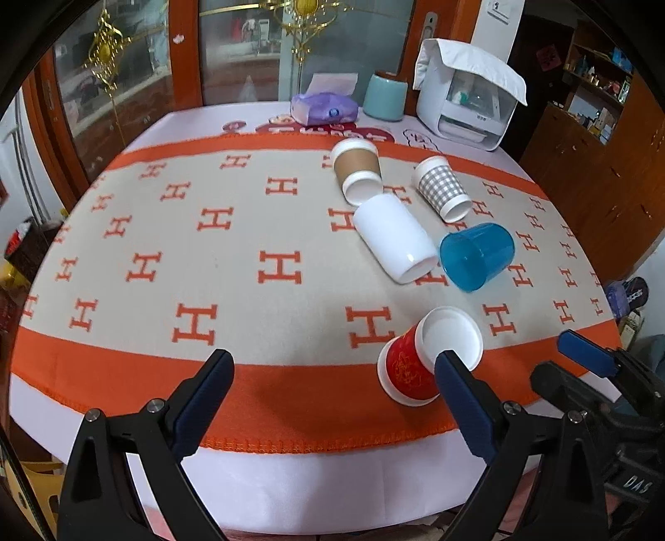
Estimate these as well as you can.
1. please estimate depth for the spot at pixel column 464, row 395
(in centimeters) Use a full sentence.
The image puts the spot at pixel column 464, row 395 at a depth of 8.0cm.
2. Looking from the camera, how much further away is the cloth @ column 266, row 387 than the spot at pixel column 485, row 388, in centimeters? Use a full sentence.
Relative to the spot at pixel column 485, row 388, the cloth @ column 266, row 387 is further back by 12.4cm.
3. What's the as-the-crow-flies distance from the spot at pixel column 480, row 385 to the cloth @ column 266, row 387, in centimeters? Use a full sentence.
The estimated distance from the cloth @ column 266, row 387 to the spot at pixel column 480, row 385 is 17.2cm.
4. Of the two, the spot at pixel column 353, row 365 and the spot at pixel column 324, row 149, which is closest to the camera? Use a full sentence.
In this photo, of the spot at pixel column 353, row 365 and the spot at pixel column 324, row 149, the one closer to the camera is the spot at pixel column 353, row 365.
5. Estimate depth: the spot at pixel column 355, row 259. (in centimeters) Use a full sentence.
From the lens, the spot at pixel column 355, row 259 is about 29.1cm away.
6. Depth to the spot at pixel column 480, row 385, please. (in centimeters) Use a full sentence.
From where the picture was taken, the spot at pixel column 480, row 385 is about 7.9cm away.
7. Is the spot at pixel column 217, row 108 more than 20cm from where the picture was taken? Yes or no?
Yes
